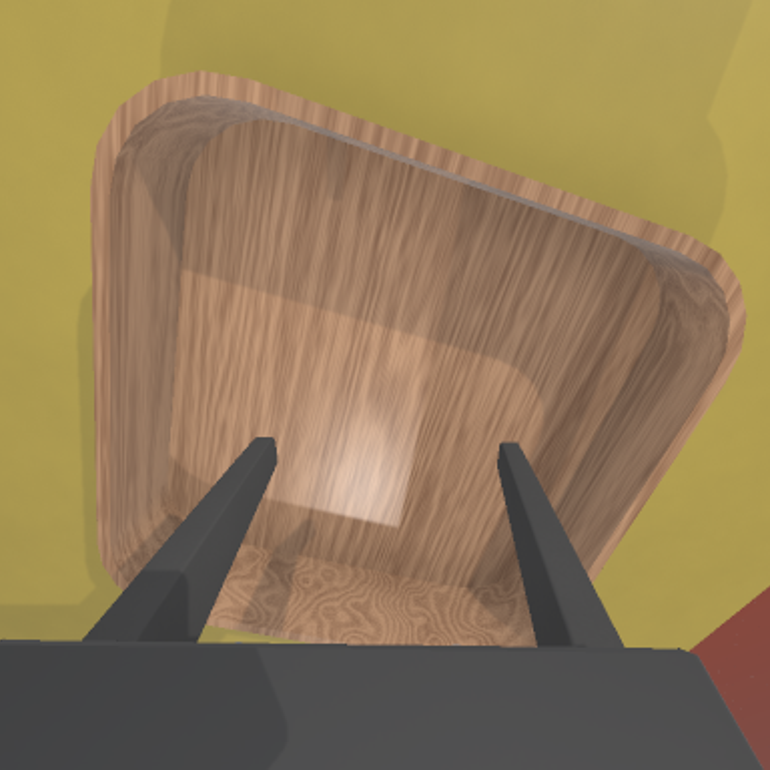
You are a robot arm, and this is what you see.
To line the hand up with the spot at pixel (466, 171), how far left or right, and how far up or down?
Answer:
right by 2.7 cm, up by 8.9 cm
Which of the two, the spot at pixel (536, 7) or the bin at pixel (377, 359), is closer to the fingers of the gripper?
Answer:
the bin
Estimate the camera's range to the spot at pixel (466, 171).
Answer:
around 14.7 cm
